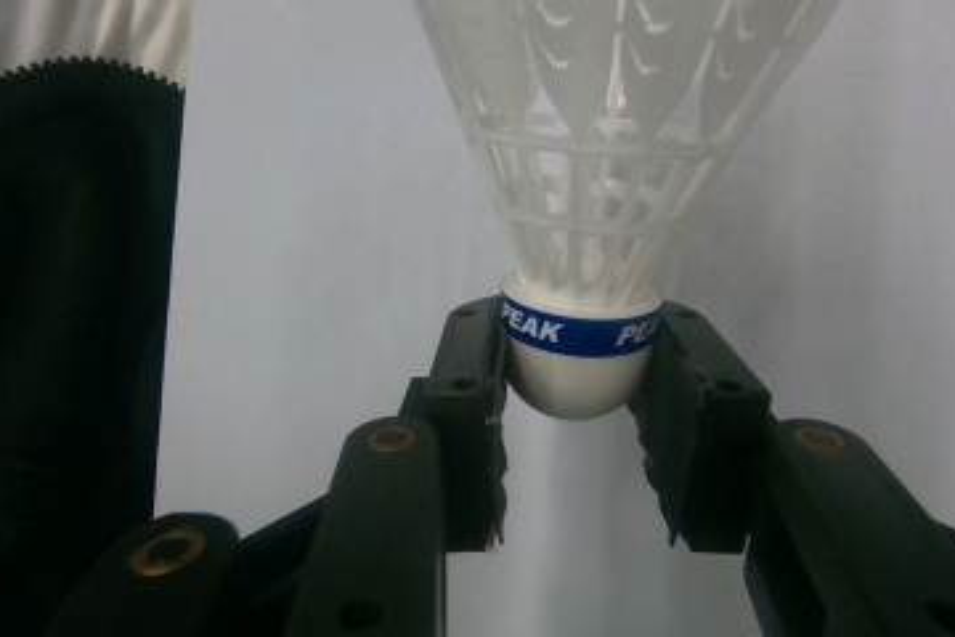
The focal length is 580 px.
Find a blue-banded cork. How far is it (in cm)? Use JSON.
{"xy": [574, 349], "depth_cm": 6.9}
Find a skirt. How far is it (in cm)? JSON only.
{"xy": [616, 147], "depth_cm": 5.6}
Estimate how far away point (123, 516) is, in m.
0.190
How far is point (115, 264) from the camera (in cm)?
18.2
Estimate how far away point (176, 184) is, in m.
0.191
